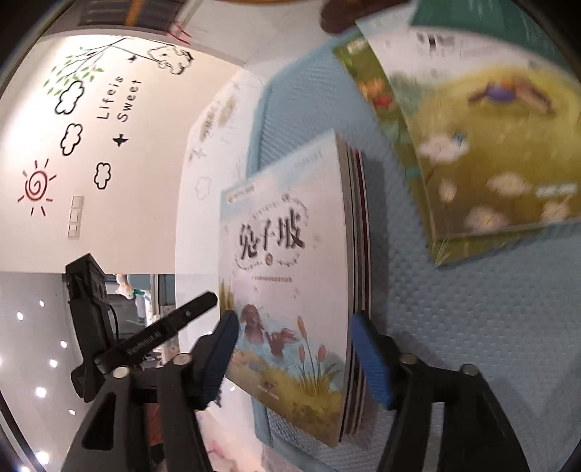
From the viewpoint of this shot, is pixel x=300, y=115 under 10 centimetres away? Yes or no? No
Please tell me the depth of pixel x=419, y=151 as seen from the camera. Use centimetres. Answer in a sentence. The range from the camera to pixel x=419, y=151 is 11.5 centimetres.
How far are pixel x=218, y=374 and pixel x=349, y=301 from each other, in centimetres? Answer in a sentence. The Euclidean distance from pixel x=218, y=374 to pixel x=349, y=301 measures 8.6 centimetres.
